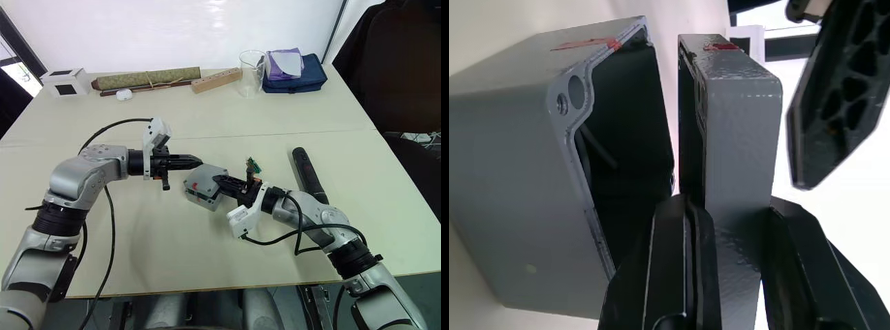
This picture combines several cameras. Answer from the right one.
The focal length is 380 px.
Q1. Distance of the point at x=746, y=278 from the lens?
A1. 9.1 centimetres.

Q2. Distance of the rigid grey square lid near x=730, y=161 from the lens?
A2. 8.1 centimetres.

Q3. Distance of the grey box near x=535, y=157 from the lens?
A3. 7.9 centimetres.

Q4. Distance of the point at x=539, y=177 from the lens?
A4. 8.2 centimetres.

